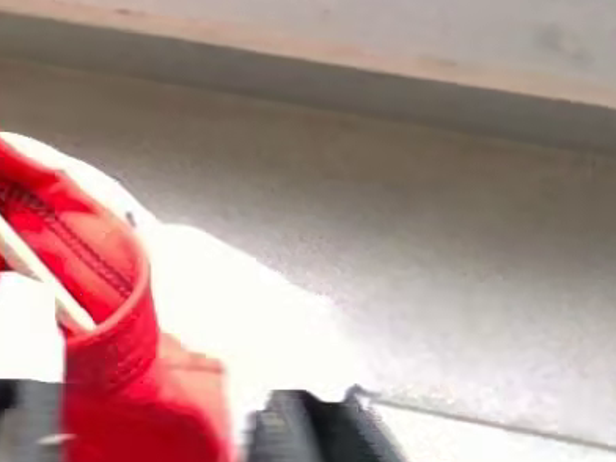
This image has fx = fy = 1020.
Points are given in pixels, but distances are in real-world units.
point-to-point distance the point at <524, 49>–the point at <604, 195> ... 16.2 cm
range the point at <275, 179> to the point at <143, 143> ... 11.5 cm
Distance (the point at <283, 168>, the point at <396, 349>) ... 17.6 cm
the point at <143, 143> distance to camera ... 87.3 cm
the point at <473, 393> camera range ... 82.7 cm
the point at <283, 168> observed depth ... 87.9 cm
